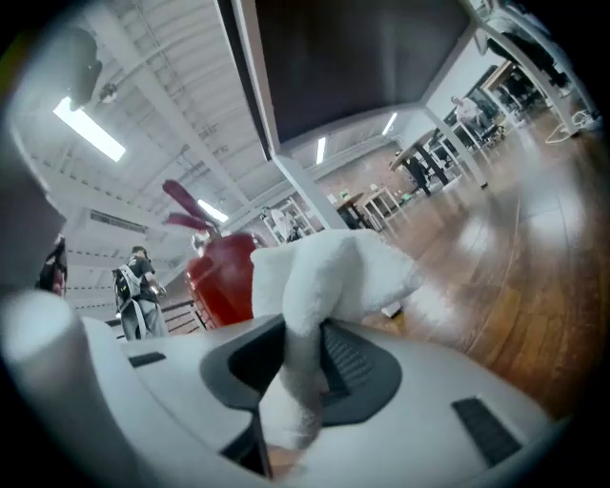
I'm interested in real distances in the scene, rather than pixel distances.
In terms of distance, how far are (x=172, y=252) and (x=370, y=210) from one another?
6.760 m

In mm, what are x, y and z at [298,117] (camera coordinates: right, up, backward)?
(-21, 439, -415)

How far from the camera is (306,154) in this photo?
4.038m

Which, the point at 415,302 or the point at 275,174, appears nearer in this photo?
the point at 415,302

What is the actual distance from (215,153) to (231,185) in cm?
79.5

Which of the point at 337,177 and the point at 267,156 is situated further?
the point at 337,177

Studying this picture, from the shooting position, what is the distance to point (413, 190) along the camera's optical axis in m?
4.579

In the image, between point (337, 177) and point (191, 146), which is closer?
point (191, 146)

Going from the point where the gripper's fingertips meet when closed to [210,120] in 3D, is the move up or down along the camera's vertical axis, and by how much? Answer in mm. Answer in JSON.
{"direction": "up", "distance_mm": 2061}

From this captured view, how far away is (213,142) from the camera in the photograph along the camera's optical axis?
6.858ft

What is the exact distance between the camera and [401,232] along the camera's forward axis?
1.271m

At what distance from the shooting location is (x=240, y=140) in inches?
95.98

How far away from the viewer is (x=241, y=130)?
2234 mm

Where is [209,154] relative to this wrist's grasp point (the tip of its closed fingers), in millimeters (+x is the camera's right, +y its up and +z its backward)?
(-1649, 1562, -1893)

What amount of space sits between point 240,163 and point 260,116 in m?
3.342

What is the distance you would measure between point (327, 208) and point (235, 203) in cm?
449.0

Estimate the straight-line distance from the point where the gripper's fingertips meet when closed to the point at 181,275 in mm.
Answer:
5962

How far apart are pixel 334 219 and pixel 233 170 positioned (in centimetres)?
355.8

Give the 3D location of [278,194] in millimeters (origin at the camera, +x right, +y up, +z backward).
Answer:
(-851, 1538, -4543)

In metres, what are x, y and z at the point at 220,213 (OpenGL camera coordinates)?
(-2.054, 0.703, -3.189)

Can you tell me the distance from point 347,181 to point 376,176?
1198mm

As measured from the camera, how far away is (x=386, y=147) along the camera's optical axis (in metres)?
4.875

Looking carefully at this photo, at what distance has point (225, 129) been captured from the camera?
2.015 metres

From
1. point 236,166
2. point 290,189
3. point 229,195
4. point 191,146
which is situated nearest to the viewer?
point 191,146

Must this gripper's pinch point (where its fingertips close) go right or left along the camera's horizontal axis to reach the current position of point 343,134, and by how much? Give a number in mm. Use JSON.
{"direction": "right", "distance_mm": 1189}

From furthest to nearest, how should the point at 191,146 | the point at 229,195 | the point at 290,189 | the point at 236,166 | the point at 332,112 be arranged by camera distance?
the point at 290,189 → the point at 229,195 → the point at 236,166 → the point at 191,146 → the point at 332,112

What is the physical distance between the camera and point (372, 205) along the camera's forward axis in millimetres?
4520
